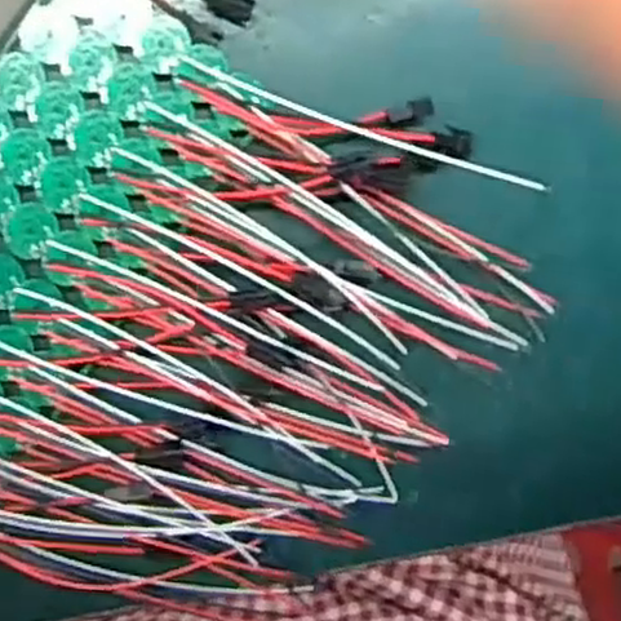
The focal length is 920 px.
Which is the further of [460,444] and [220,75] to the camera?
[460,444]

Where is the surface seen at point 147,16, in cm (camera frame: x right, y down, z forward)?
(-6.3, -11.3, 34.9)

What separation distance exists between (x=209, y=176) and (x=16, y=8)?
9.7 cm

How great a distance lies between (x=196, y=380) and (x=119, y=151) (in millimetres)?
93

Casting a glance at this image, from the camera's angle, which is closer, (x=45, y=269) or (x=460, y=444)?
(x=45, y=269)

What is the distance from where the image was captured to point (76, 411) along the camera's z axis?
1.173ft

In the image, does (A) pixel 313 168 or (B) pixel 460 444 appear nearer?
(A) pixel 313 168

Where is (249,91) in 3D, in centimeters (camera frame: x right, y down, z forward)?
(-2.4, -8.5, 35.7)

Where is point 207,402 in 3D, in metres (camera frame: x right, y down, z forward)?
(-0.041, 0.036, 0.358)

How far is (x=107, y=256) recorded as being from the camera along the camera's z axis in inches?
13.99

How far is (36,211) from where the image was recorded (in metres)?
0.351

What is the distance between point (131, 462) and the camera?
0.355 meters

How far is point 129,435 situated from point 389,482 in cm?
10.9

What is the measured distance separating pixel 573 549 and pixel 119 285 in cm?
86.9

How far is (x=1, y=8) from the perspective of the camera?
33.7cm

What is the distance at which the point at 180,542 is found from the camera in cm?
37.4

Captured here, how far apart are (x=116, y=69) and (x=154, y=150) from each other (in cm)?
3.4

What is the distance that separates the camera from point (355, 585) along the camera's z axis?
1.500 feet

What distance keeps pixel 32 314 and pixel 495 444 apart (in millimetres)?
196

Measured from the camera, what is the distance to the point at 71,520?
0.365 m

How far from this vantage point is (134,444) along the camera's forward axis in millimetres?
357
